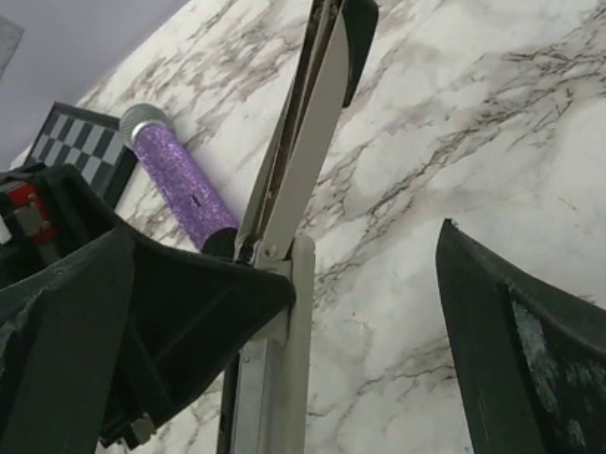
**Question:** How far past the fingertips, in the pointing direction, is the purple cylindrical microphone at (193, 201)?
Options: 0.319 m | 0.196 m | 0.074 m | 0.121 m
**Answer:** 0.196 m

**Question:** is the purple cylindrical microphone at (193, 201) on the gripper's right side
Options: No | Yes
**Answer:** No

